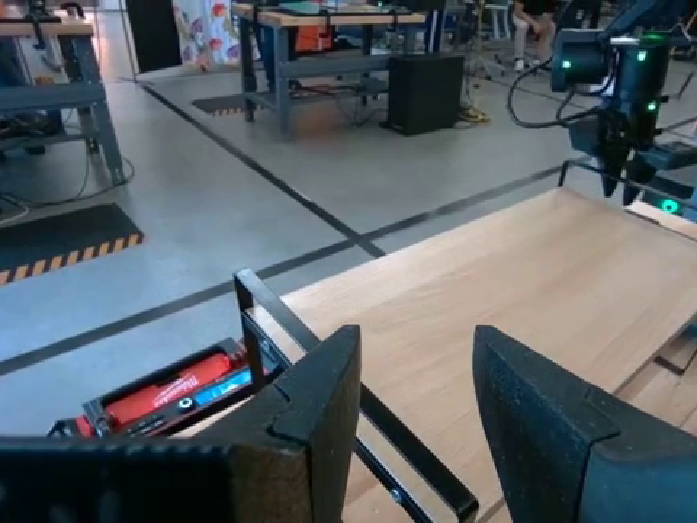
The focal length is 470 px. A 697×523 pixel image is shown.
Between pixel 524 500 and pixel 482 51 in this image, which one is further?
pixel 482 51

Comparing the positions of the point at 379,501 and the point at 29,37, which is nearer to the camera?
the point at 379,501

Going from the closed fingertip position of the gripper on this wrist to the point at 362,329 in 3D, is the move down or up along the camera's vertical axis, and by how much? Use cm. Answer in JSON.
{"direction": "down", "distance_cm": 2.5}

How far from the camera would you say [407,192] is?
9.910ft

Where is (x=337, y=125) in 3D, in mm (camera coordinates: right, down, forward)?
(-88, -1158, 4041)

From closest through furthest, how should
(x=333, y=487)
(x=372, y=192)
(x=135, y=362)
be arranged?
(x=333, y=487) < (x=135, y=362) < (x=372, y=192)

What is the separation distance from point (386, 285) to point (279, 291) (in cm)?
174.0

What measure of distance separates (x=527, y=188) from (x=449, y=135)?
1.06 metres

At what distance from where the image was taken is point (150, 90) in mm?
4762

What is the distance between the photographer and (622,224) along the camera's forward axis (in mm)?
456

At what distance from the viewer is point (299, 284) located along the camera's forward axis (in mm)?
2128

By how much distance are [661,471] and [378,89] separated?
4475mm

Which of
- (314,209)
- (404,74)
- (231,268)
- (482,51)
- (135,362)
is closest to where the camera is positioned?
(135,362)

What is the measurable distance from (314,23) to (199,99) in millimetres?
1722

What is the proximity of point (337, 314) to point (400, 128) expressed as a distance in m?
3.84

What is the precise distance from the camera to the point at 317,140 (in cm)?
374.8

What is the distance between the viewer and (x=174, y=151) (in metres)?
3.42

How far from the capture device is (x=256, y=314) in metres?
0.32

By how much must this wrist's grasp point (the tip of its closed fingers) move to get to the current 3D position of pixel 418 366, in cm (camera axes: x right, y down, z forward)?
(2.6, 4.5, 17.9)

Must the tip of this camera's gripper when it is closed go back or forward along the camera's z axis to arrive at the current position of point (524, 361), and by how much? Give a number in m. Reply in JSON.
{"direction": "back", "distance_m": 0.025}

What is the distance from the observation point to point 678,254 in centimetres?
41.0

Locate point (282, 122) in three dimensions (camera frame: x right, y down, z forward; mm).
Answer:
(-508, -1077, 3704)

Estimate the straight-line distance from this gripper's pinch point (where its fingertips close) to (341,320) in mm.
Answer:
216

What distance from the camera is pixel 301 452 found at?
0.181 ft

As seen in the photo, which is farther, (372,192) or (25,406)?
(372,192)

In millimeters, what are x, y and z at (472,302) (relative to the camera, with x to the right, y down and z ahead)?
(92, 31, 342)

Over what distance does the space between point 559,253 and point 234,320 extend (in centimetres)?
163.9
